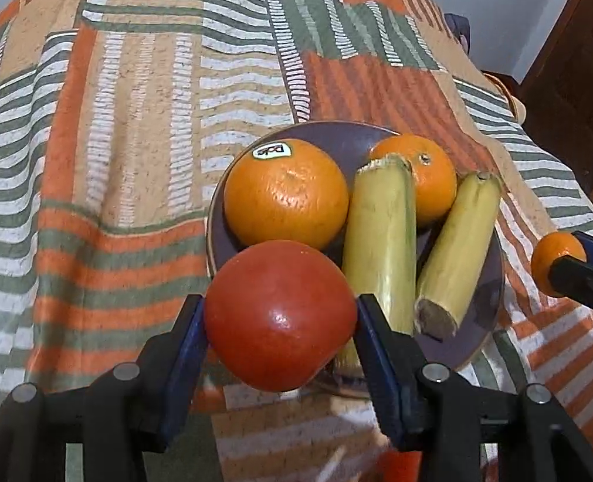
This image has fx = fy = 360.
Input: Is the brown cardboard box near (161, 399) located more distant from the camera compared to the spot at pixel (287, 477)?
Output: brown cardboard box not found
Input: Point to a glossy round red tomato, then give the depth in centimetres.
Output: (278, 314), 9.8 centimetres
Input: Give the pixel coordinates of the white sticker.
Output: (271, 150)
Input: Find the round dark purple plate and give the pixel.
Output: (487, 296)
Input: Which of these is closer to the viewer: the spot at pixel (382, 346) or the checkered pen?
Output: not in the image
